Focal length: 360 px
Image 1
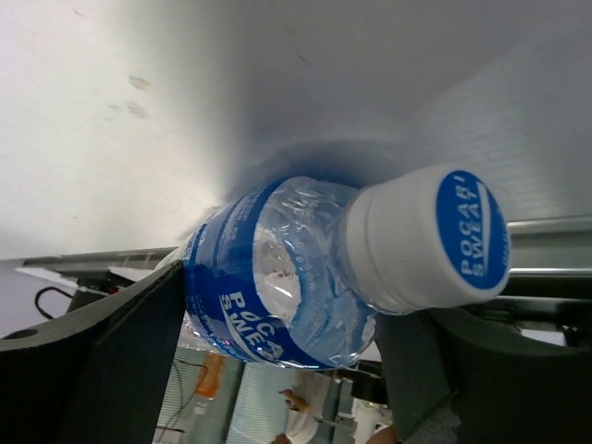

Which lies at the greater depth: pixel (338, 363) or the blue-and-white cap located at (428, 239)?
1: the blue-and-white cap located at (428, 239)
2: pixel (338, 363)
2: pixel (338, 363)
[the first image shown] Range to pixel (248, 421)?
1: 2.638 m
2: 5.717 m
1: 2.638 m
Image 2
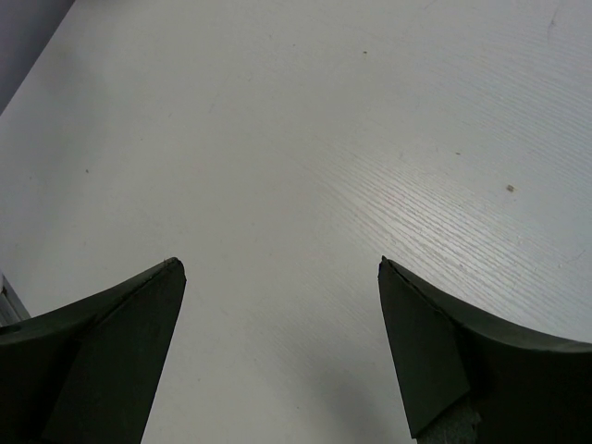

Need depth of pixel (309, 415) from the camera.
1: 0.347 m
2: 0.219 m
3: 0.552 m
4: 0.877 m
1: 0.347 m
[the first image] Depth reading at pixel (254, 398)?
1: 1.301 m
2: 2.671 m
2: 2.671 m
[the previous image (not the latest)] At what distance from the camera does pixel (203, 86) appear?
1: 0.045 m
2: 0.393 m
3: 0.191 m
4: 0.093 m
4: 0.093 m
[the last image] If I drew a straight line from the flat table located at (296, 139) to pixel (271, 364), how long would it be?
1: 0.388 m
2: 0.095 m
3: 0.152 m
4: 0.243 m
4: 0.243 m
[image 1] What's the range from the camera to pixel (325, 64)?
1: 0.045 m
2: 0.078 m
2: 0.078 m
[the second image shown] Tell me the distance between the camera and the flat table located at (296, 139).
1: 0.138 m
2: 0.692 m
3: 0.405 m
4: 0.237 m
3: 0.405 m
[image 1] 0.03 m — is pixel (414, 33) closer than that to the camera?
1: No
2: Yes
1: No
